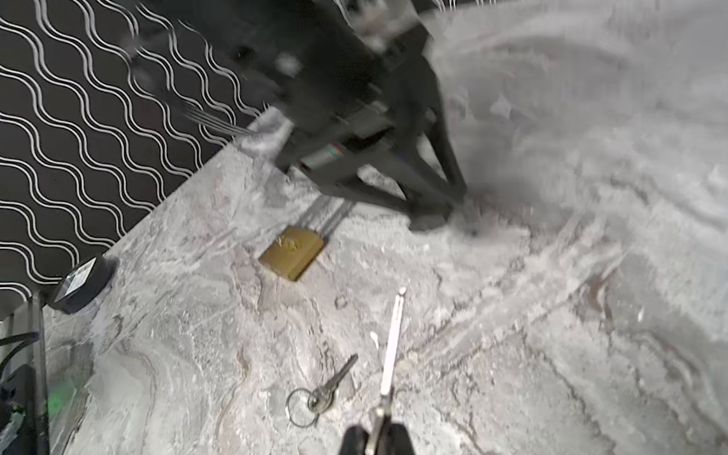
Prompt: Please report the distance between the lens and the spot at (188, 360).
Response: 38 cm

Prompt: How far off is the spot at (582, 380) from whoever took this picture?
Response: 22 cm

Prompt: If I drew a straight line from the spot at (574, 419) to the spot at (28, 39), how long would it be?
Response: 76 cm

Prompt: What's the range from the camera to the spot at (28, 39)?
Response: 59 cm

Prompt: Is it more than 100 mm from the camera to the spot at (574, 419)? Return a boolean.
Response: True

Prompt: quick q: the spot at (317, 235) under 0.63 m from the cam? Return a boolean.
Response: True

